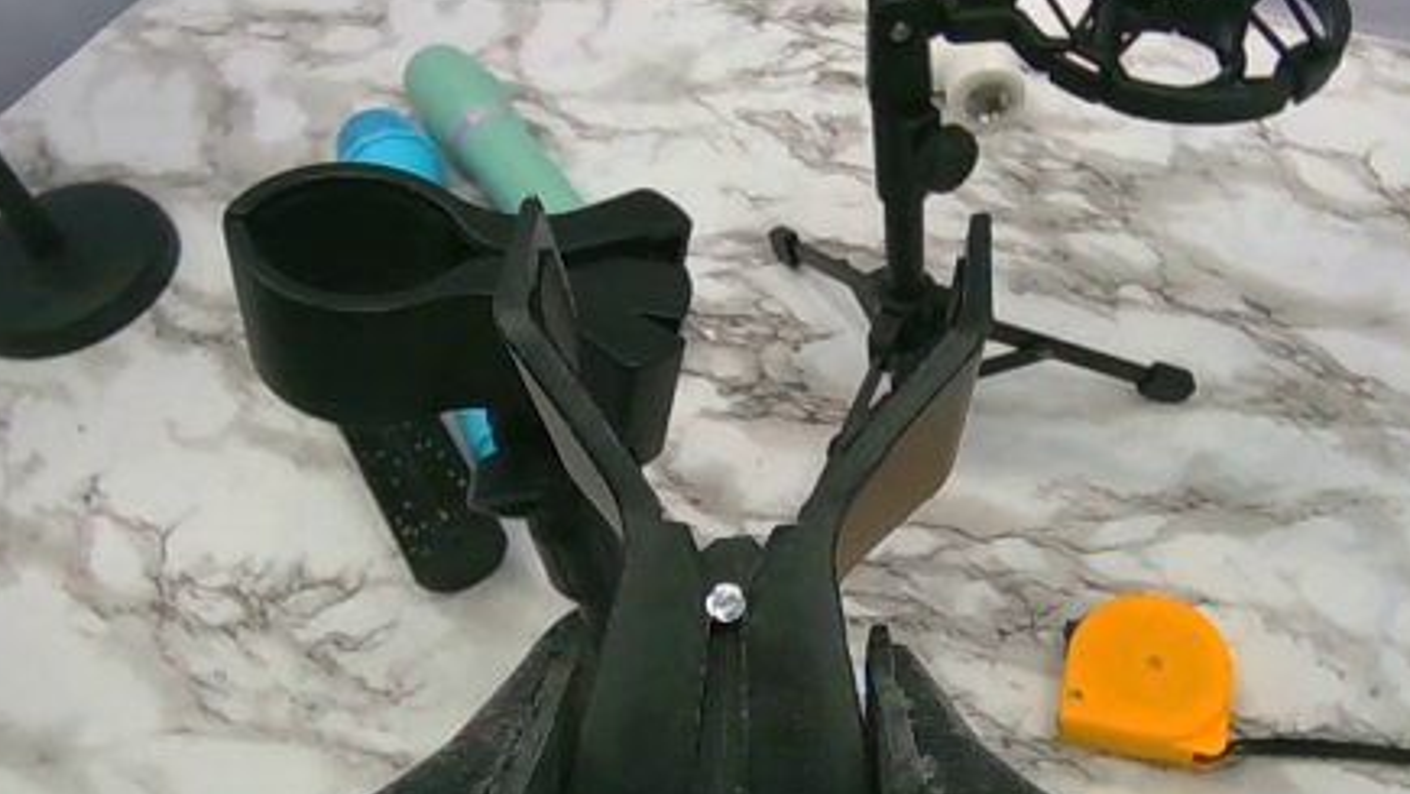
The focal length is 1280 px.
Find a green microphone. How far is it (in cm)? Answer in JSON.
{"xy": [465, 108], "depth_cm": 61.2}
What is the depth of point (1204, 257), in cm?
56.8
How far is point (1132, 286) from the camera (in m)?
0.563
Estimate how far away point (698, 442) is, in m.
0.535
